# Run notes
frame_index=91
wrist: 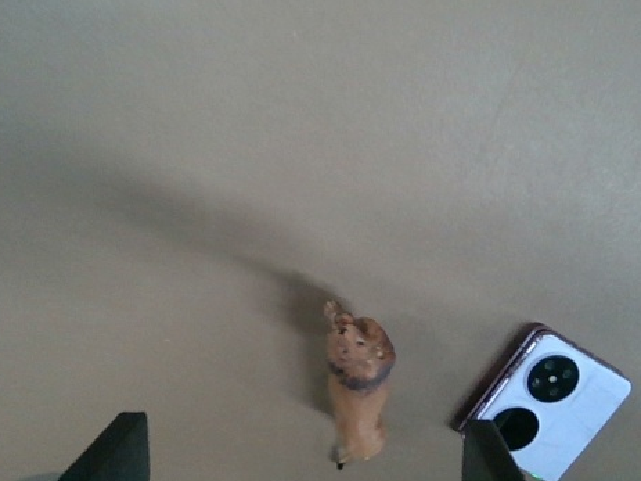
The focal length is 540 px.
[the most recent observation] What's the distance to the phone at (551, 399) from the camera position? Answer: 314 millimetres.
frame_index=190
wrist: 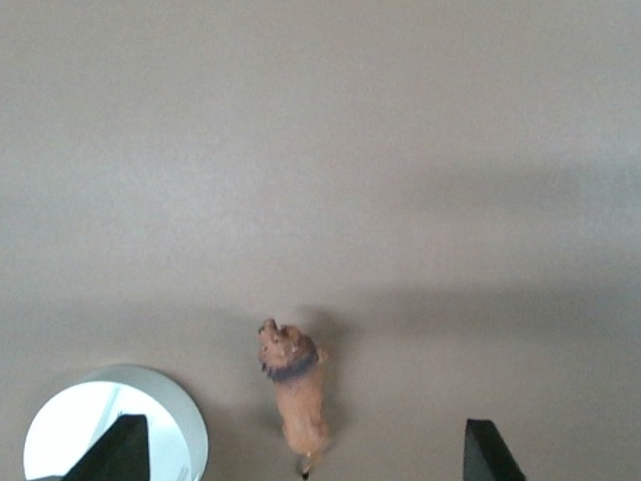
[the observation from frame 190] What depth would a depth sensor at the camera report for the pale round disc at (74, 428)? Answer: 364 millimetres.
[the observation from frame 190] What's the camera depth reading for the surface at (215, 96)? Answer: 375 millimetres.
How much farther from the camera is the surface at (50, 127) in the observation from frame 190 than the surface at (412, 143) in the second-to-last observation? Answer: 101 millimetres.
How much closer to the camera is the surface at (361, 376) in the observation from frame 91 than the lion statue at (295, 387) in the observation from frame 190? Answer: 74 millimetres.
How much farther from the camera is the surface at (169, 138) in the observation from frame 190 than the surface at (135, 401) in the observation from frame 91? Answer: 57 millimetres.
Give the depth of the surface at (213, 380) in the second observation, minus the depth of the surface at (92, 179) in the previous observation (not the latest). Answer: 102 millimetres.
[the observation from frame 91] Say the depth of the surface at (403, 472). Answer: 340 millimetres.
